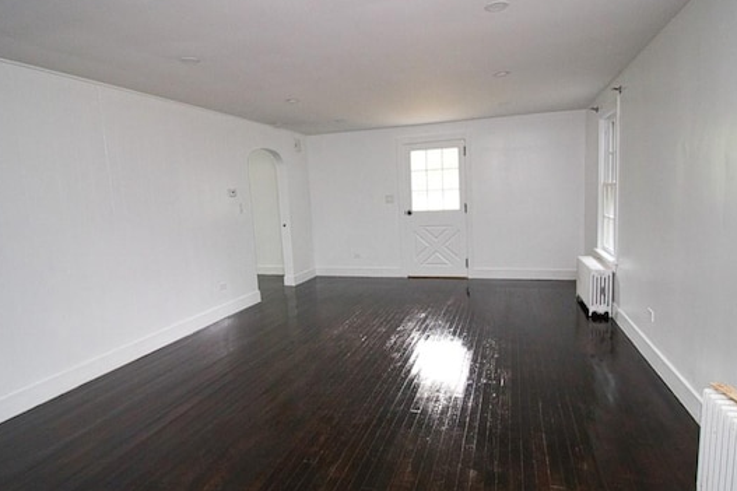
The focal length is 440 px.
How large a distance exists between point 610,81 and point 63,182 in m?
5.31

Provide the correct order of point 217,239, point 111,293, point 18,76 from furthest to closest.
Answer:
1. point 217,239
2. point 111,293
3. point 18,76

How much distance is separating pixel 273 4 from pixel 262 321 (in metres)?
3.68

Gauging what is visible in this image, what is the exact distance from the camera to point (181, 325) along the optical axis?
15.8 ft

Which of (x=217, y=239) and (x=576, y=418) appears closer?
(x=576, y=418)

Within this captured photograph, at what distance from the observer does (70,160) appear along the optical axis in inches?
145

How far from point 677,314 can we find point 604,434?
1055mm

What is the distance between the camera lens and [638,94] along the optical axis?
12.4ft

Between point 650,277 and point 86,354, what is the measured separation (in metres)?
4.73

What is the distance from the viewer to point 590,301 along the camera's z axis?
480 centimetres

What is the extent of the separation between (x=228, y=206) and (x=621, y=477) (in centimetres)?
494

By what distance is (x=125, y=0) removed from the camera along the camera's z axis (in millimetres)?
2382

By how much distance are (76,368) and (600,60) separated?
5.19 meters

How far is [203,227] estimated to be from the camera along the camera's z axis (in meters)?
5.22

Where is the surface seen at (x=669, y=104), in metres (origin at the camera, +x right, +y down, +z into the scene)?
(2.10, -0.99, 3.10)

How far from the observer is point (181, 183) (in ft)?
16.1

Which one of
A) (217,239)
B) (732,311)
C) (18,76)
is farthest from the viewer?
(217,239)

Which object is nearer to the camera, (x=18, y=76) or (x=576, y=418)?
(x=576, y=418)

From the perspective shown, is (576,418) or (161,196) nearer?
(576,418)

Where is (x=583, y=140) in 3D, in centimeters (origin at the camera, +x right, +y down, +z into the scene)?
(317, -154, 651)

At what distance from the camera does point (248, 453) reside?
2.57 m

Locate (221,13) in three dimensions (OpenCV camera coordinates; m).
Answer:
(-0.85, -1.34, 2.58)

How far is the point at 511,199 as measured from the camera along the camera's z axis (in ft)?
22.7
